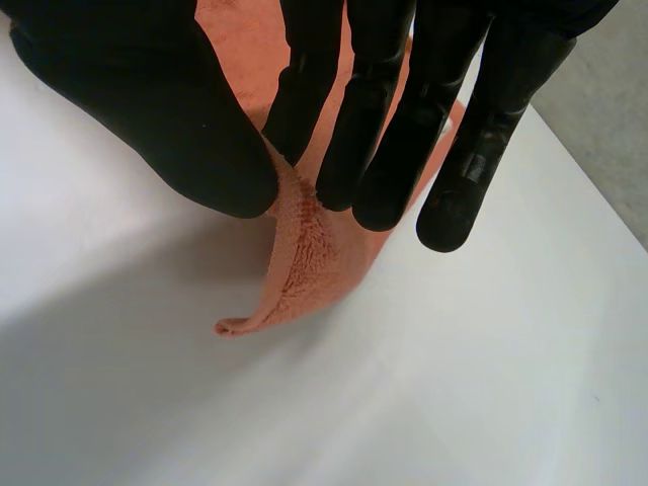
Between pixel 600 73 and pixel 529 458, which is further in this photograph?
pixel 600 73

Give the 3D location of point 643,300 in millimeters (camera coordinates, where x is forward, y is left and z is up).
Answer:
(487, -399, -75)

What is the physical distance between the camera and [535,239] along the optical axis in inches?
15.56

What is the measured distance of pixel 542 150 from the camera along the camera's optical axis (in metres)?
0.530

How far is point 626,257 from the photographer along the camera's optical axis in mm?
518

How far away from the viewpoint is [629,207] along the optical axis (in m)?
0.582

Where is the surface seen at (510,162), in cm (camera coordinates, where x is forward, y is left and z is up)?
(45.0, -21.6, 8.8)

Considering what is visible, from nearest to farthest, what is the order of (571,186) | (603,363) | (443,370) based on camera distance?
(443,370)
(603,363)
(571,186)

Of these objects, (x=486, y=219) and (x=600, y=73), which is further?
(x=600, y=73)

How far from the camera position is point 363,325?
25.2 centimetres

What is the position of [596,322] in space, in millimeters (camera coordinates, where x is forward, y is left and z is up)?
(394, -276, -83)

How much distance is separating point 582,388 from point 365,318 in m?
0.224

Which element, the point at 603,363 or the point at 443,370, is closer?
the point at 443,370

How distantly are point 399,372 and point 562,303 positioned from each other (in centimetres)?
21.7

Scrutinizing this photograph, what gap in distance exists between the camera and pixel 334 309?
0.247 meters

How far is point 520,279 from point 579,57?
398mm

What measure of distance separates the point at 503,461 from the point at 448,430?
0.052 metres

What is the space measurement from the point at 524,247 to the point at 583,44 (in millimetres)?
362

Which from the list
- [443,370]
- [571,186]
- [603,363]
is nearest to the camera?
[443,370]

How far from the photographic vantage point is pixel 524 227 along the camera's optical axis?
396 mm

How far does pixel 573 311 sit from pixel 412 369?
0.721ft

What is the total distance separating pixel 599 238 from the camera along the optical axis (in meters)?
0.501

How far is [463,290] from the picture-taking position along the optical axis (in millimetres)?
308
